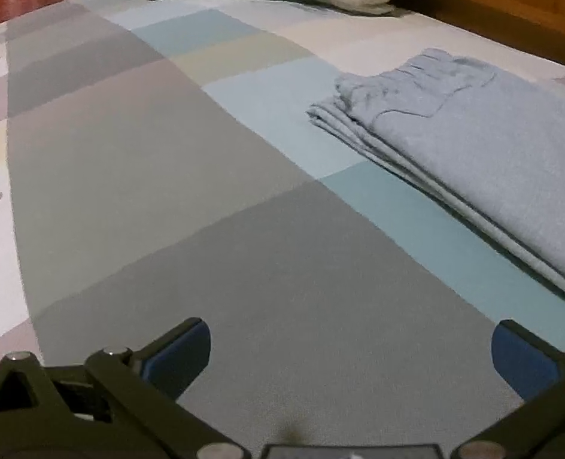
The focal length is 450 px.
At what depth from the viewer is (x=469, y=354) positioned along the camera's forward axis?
22.4 centimetres

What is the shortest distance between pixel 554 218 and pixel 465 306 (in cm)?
9.5

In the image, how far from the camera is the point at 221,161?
38.0 cm

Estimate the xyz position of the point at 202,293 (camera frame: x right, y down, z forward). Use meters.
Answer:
(-0.050, 0.039, 0.270)

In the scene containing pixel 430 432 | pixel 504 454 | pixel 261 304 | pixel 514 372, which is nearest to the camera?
pixel 504 454

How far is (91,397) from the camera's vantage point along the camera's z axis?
90mm

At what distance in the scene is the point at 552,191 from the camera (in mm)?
283

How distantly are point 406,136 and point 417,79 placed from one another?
0.109 meters

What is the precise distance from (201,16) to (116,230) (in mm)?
591

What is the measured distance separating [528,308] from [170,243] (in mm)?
240

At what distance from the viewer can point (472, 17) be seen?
0.658 m

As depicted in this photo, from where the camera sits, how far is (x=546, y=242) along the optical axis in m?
0.253

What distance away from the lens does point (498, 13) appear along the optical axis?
0.608m

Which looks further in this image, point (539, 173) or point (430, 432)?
point (539, 173)

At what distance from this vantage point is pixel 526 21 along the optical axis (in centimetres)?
56.9

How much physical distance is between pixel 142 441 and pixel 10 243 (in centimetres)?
32.4

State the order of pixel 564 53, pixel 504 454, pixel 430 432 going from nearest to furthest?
pixel 504 454 → pixel 430 432 → pixel 564 53

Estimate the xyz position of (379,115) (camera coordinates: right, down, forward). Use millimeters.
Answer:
(82, -98, 368)

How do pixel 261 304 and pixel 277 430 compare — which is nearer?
pixel 277 430

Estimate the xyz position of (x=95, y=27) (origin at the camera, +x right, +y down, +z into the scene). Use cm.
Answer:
(-39.7, -40.1, 79.0)

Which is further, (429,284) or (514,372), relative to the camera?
(429,284)

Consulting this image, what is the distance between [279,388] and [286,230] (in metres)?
0.121

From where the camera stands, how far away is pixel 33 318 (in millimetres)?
260
